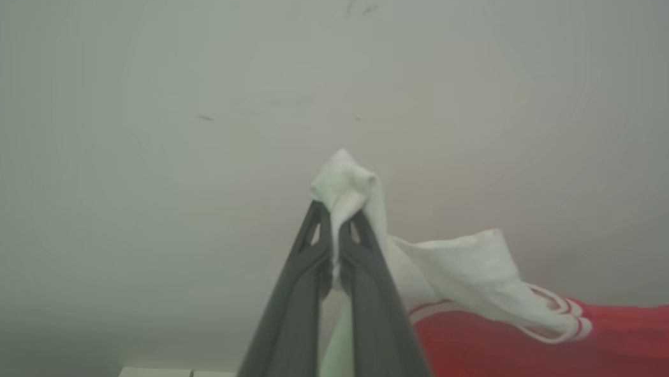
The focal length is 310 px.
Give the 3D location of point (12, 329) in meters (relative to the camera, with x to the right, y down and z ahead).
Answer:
(-0.415, 0.182, 0.403)

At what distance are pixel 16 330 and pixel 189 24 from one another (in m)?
0.46

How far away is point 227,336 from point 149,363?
13.4cm

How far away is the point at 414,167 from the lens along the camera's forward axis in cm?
28.2

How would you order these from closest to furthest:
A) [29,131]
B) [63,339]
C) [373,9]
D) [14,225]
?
[373,9]
[29,131]
[14,225]
[63,339]

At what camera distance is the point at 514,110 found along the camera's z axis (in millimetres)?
256

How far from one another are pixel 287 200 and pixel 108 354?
0.36 meters

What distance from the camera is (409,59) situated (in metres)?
0.24

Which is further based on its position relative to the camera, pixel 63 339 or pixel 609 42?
pixel 63 339

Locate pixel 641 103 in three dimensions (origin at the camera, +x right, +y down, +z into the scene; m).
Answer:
(0.267, -0.074, 0.248)

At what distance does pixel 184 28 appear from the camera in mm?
238

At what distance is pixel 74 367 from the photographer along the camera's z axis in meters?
0.45

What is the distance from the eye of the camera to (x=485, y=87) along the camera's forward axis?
0.815ft

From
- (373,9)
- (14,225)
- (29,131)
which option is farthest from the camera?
(14,225)

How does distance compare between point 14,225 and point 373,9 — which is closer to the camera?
point 373,9

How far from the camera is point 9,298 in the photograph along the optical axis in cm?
38.4

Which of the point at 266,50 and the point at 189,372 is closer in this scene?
the point at 266,50

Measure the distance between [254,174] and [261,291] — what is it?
14.4 cm

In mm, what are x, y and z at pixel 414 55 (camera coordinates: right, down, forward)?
(62, -104, 240)

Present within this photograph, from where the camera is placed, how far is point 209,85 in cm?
25.7

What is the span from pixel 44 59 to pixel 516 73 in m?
0.38

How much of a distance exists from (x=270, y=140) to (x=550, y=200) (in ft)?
0.90

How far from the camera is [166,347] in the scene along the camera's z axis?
1.370 ft
